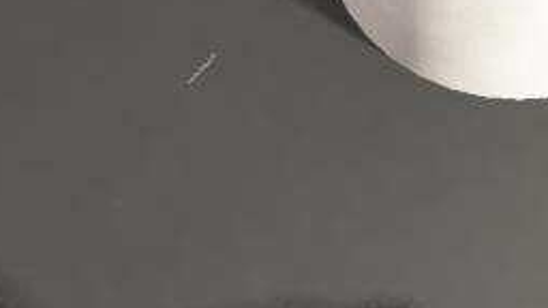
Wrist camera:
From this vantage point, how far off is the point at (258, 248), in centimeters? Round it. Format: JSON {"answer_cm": 22}
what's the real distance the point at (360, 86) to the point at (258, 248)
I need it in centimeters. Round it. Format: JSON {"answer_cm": 4}
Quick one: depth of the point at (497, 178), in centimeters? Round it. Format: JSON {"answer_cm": 22}
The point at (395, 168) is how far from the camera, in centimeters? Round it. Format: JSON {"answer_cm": 22}
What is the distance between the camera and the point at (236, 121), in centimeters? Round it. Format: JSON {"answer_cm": 23}
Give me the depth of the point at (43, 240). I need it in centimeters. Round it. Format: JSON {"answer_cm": 23}
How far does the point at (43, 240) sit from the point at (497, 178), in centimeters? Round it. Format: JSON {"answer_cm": 10}
